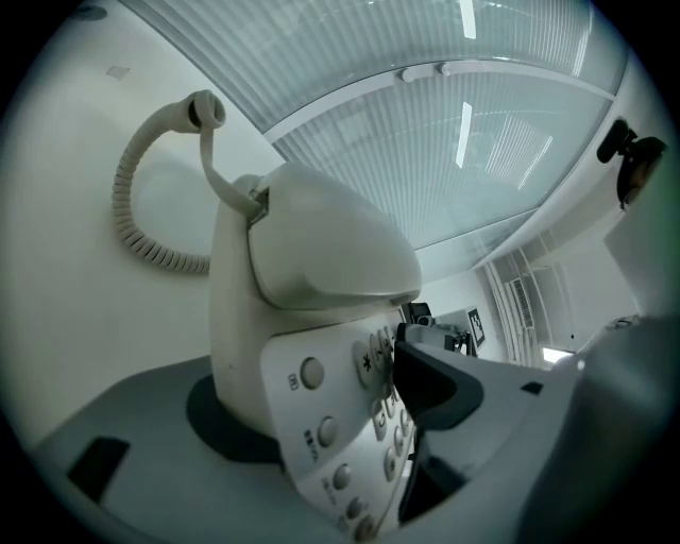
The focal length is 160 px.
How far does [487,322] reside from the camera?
2423mm

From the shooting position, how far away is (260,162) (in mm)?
224

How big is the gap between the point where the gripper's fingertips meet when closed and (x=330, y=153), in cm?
43.8

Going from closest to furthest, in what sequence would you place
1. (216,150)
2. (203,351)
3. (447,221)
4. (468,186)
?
(203,351), (216,150), (468,186), (447,221)

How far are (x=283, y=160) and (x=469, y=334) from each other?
17.70 inches

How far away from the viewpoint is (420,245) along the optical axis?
1110 millimetres

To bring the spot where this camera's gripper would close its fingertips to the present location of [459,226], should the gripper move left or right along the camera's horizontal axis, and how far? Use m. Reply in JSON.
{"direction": "right", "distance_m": 0.782}

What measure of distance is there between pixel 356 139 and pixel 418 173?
27.5 cm

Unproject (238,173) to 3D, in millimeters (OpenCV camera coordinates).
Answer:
(-139, -131, 175)

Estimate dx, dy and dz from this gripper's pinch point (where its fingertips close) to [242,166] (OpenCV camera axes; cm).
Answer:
(-14.9, -20.3, 7.4)

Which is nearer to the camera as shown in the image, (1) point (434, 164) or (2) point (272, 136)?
(2) point (272, 136)

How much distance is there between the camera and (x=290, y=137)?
0.961 feet

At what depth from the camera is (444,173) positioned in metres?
0.485

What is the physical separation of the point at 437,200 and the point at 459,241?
0.752 meters

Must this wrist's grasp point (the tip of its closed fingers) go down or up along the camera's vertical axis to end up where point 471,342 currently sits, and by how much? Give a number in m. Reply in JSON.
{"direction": "down", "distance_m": 0.037}

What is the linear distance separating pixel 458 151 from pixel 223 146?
63.7 centimetres

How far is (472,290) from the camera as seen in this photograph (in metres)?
2.592

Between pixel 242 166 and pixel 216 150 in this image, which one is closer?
pixel 216 150

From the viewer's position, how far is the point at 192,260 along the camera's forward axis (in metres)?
0.105

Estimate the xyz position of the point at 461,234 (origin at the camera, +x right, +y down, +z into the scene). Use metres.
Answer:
(0.900, -0.274, 1.022)

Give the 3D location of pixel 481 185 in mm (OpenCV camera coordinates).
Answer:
(650, -396, 548)

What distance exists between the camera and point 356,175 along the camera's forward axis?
45.4cm

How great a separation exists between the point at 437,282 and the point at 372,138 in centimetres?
286.0

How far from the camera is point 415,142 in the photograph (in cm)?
36.3

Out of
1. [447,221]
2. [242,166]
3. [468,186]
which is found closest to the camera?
[242,166]

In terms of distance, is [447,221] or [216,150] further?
[447,221]

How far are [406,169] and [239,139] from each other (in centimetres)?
48.3
